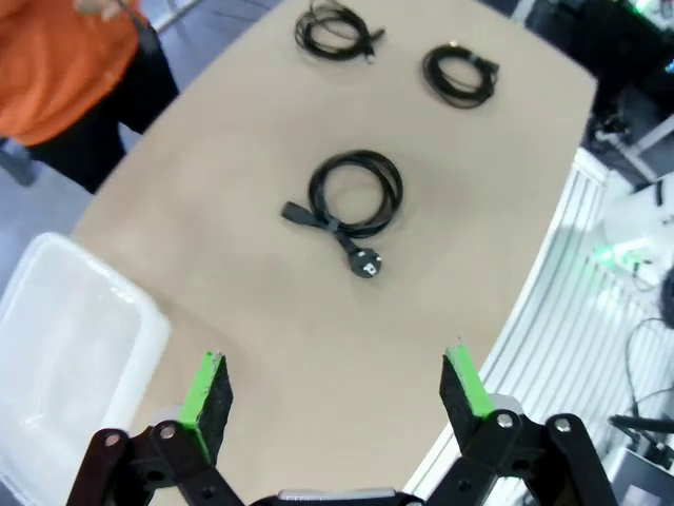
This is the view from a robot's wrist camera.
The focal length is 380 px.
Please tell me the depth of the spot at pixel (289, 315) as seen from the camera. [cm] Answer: approx. 47.1 centimeters
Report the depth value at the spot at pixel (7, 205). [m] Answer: approx. 1.418 meters
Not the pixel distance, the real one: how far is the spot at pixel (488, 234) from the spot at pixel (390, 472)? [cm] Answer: approx. 34.7 centimeters
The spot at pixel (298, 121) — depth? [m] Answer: approx. 0.536 meters
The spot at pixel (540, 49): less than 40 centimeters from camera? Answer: no
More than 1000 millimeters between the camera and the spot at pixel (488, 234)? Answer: no
